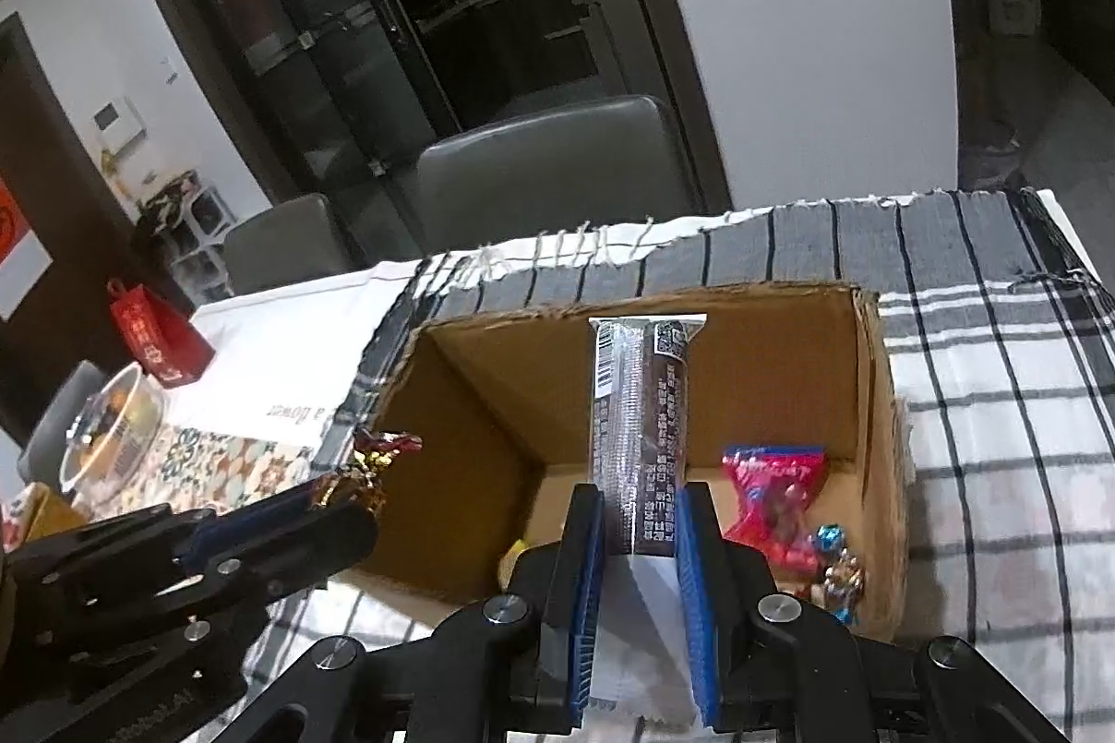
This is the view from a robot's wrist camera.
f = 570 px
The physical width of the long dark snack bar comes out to 2.2 cm.
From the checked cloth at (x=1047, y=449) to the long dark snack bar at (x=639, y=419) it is 30.0 cm.
